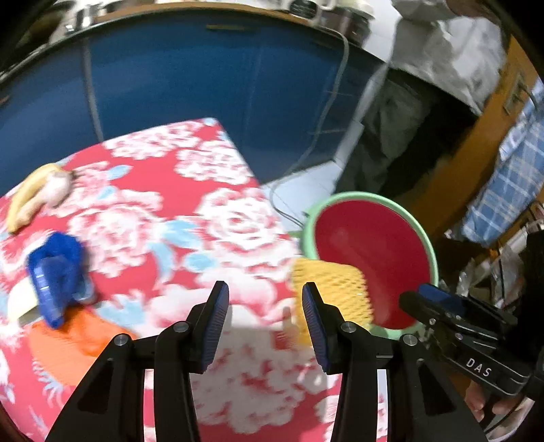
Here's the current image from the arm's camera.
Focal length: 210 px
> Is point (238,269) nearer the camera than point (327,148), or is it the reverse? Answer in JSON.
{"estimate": "point (238,269)"}
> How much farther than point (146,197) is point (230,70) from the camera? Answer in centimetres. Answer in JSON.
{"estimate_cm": 23.4}
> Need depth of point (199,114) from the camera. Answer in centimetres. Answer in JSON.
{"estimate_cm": 52.0}
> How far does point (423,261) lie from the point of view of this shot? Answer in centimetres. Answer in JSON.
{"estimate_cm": 29.2}
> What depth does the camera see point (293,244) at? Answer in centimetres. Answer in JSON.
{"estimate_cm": 22.6}
